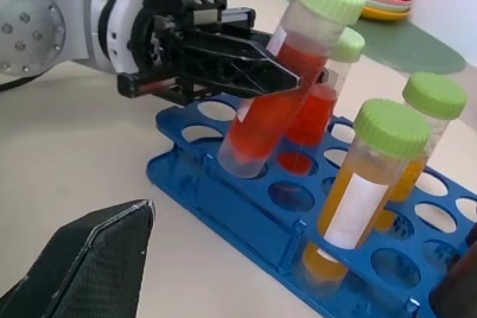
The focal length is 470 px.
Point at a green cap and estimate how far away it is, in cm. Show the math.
Position in the image: (388, 126)
Opposite edges: (359, 111), (425, 145)
Apparent size = √((425 - 359)² + (145 - 111)²) = 74 px
Physical size ≈ 3.2 cm
Depth = focal length · physical size / apparent size = 470 · 3.2 / 74 = 20.3 cm
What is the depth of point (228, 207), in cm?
27.5
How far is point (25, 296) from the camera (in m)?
0.062
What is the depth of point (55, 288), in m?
0.063
